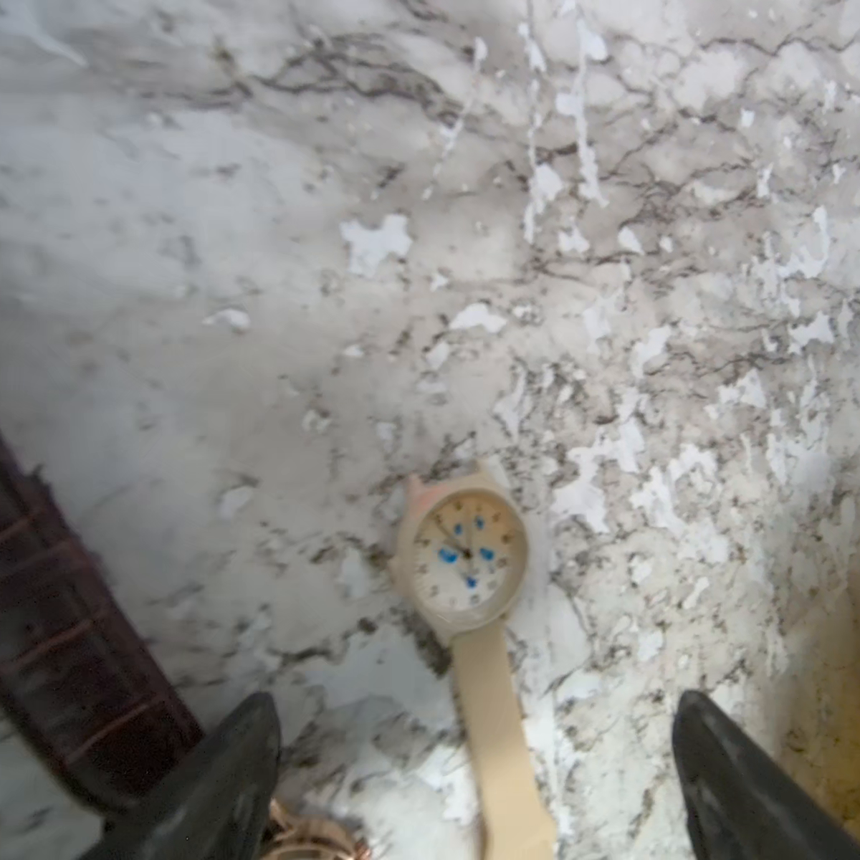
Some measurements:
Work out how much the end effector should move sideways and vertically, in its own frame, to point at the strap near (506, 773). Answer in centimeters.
1.0 centimeters to the right and 3.9 centimeters down
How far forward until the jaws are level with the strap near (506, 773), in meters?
0.012 meters
